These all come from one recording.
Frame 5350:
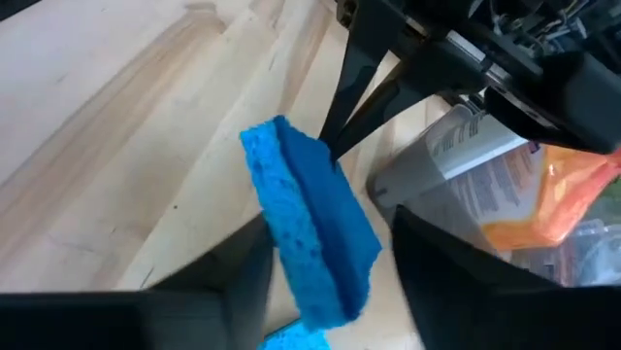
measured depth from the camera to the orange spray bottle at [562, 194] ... 23.3 centimetres
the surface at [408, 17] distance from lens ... 13.5 centimetres
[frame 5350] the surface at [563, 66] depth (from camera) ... 12.7 centimetres
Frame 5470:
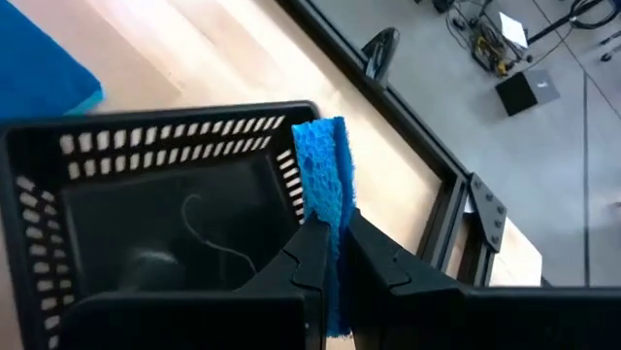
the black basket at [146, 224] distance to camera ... 18.2 centimetres
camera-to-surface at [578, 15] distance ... 250.2 centimetres
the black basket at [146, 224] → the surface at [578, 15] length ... 348.8 centimetres
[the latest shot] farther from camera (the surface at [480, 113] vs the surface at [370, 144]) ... the surface at [480, 113]
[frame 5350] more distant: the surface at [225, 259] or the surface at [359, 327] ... the surface at [359, 327]
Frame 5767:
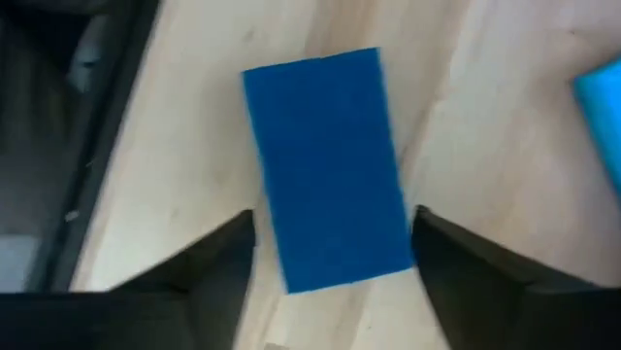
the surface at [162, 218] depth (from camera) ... 15.4 centimetres
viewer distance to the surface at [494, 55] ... 16.4 centimetres
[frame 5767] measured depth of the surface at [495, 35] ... 16.3 centimetres
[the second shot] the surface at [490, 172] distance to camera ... 211.4 centimetres
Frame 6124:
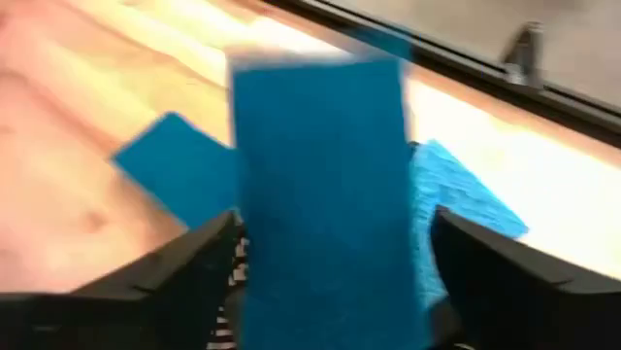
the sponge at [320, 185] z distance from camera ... 9.9 centimetres
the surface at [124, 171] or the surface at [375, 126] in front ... the surface at [375, 126]
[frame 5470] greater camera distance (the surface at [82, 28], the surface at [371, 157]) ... the surface at [371, 157]
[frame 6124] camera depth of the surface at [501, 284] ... 7.1 centimetres
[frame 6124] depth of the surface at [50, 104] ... 29.0 centimetres
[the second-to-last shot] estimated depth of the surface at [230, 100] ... 15.4 centimetres
